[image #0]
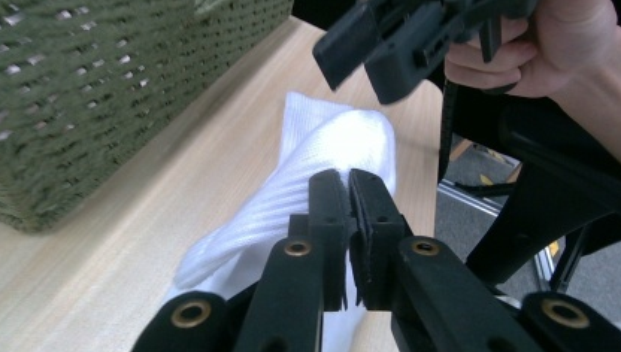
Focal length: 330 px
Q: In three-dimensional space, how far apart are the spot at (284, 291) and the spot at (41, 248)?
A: 177 millimetres
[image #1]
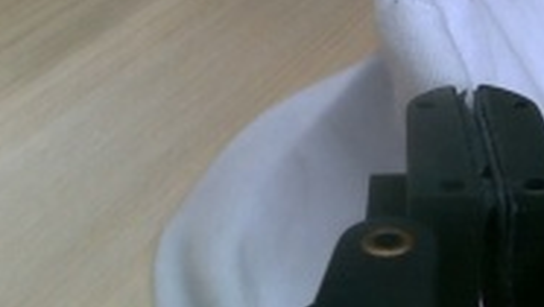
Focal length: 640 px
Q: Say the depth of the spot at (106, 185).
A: 157 millimetres
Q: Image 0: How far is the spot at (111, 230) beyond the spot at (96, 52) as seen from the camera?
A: 31 millimetres
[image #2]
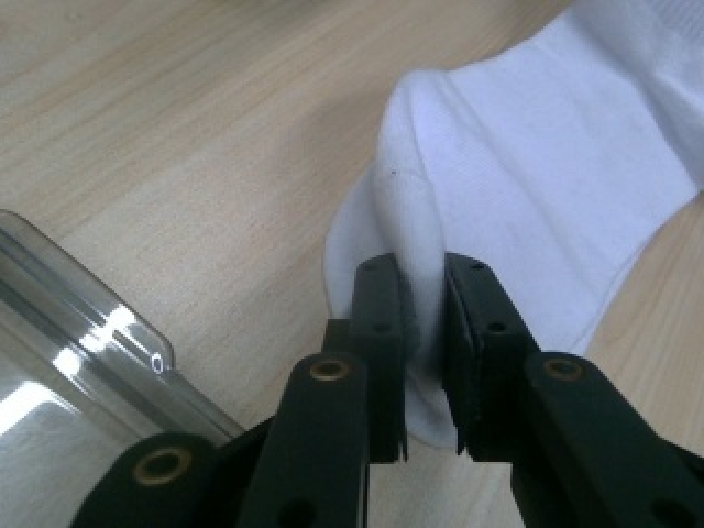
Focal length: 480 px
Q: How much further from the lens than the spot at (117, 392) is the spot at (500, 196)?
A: 37 millimetres
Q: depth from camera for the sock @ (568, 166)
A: 151 millimetres
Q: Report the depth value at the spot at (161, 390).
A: 92 millimetres
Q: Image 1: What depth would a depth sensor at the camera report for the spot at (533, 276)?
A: 74 millimetres
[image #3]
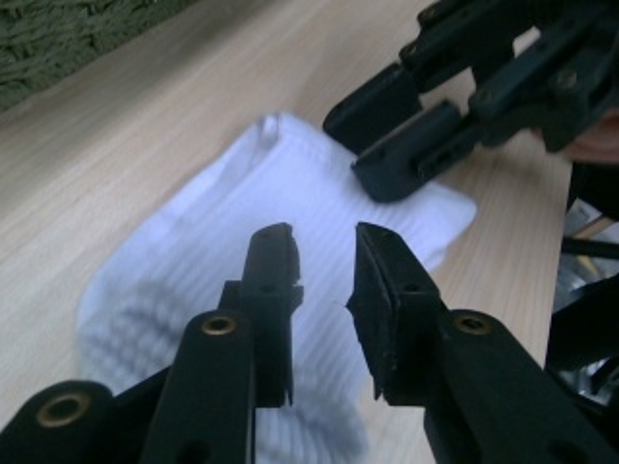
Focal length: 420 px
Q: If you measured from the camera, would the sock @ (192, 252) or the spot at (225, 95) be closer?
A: the sock @ (192, 252)
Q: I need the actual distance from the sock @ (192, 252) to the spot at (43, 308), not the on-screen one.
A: 44 millimetres
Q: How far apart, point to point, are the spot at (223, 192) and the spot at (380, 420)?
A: 95 millimetres
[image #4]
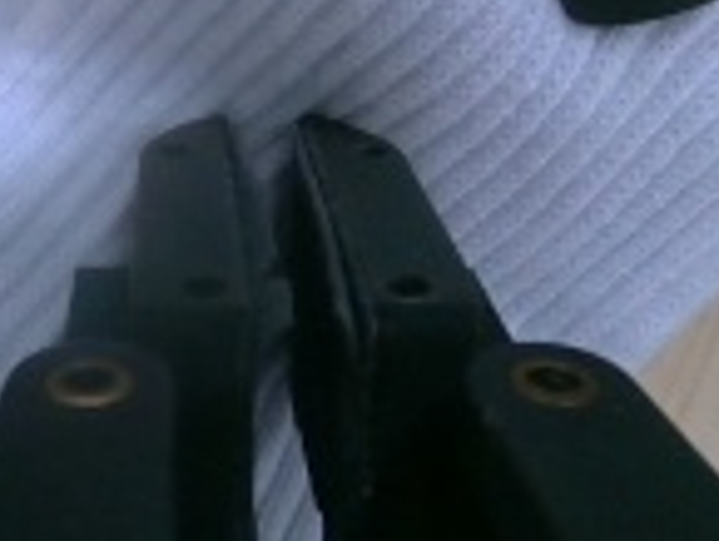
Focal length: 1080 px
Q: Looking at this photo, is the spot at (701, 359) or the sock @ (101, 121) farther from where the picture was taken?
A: the spot at (701, 359)
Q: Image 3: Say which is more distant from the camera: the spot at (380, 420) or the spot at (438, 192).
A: the spot at (438, 192)
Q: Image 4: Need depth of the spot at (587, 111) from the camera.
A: 100 millimetres
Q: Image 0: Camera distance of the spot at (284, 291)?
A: 58 millimetres
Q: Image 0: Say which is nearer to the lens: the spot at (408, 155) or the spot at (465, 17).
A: the spot at (465, 17)
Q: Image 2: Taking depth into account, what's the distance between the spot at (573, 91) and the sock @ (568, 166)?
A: 34 millimetres
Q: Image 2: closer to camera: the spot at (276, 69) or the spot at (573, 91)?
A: the spot at (276, 69)
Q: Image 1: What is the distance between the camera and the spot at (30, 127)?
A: 157 millimetres
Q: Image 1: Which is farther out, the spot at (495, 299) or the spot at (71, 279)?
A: the spot at (71, 279)
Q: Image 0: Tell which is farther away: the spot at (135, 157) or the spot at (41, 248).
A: the spot at (135, 157)
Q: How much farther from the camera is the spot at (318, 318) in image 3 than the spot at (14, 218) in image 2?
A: 35 millimetres
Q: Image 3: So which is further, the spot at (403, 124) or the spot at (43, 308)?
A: the spot at (403, 124)
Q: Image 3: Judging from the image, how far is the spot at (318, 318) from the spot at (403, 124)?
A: 94 millimetres
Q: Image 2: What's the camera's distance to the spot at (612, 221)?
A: 151 millimetres
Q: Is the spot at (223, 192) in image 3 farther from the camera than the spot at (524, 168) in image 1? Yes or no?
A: yes
